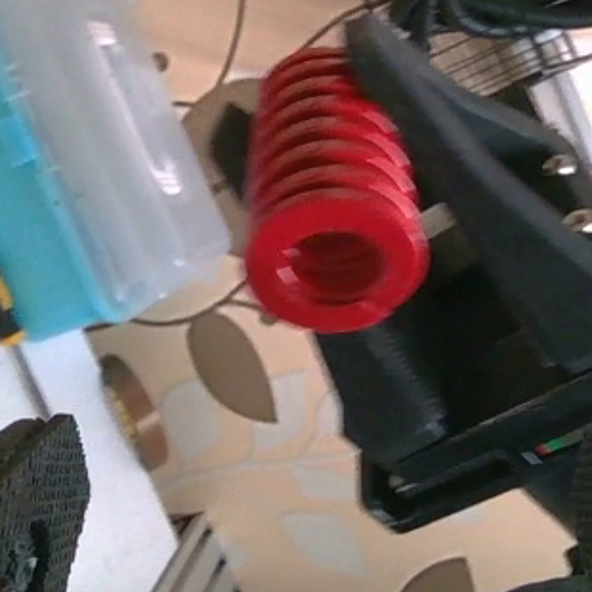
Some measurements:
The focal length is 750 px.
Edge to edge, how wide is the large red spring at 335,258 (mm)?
The large red spring at 335,258: about 28 millimeters.

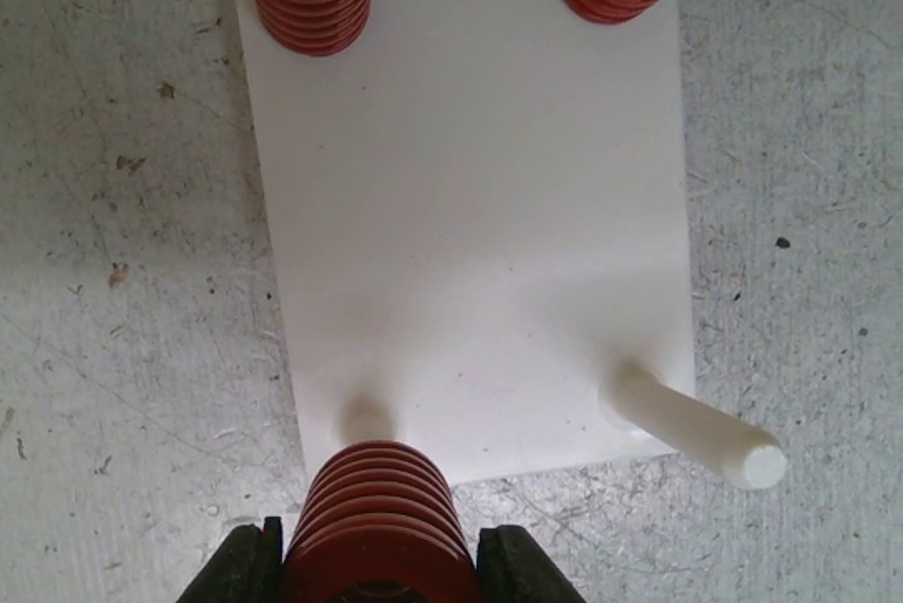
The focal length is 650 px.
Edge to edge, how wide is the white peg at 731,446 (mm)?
The white peg at 731,446: about 12 millimeters.

